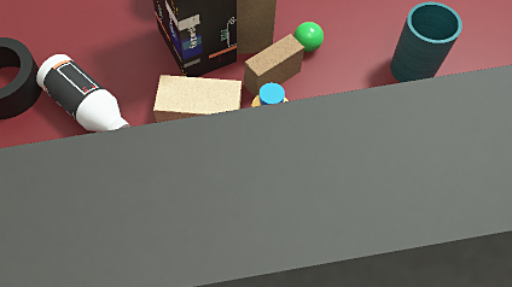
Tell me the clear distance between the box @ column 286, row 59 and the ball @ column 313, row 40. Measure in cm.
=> 1.5 cm
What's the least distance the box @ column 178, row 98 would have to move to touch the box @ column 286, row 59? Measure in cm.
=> 1.3 cm
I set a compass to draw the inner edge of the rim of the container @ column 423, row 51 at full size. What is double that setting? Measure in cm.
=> 5.9 cm
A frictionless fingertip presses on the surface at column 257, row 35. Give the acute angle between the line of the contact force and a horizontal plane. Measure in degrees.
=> 0 degrees
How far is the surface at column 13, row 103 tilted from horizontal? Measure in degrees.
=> 90 degrees
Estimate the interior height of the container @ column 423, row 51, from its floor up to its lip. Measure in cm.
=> 9.2 cm
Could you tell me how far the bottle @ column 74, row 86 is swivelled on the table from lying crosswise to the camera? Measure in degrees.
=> 42 degrees
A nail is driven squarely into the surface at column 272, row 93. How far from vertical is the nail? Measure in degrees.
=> 0 degrees
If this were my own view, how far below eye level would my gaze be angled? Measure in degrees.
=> 61 degrees
